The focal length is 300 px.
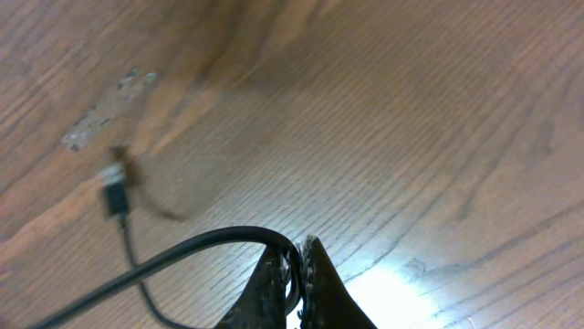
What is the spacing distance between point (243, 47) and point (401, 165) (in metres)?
0.140

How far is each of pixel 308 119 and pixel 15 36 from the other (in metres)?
0.209

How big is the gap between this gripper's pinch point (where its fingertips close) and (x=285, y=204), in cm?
12.2

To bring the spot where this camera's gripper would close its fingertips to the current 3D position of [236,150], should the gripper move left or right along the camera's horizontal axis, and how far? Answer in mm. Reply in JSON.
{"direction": "left", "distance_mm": 37}

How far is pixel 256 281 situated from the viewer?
0.069 meters

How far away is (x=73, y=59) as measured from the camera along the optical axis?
0.203 metres

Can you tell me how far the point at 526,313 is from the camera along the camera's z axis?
0.752 ft

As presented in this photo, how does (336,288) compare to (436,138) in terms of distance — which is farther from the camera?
(436,138)

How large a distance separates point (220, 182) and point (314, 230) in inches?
3.04

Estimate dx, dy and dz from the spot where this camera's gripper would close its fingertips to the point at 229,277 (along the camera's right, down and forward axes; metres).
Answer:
(-0.045, 0.051, 0.127)

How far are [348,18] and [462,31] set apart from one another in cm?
8.1

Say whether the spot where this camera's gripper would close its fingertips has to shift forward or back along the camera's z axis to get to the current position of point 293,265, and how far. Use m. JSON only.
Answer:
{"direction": "back", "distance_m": 0.019}

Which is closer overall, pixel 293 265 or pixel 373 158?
pixel 293 265

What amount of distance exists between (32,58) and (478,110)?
1.035ft

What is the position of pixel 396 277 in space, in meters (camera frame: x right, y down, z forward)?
(0.082, 0.087, 0.224)

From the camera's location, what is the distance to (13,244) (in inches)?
8.52

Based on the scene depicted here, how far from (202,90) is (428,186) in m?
0.177

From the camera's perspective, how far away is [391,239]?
0.724ft

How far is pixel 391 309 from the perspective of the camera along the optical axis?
227mm

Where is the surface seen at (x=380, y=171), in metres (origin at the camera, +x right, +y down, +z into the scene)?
(0.067, 0.006, 0.215)

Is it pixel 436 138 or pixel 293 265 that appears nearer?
pixel 293 265

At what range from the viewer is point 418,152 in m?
0.214

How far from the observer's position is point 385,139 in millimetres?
212

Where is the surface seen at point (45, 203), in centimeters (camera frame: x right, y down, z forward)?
(-17.8, 2.9, 21.3)

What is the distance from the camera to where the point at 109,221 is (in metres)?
0.216
